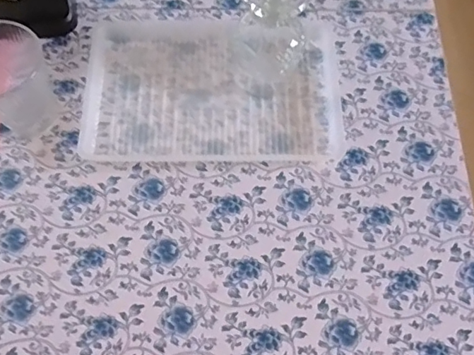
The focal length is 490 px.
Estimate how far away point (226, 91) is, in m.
0.474
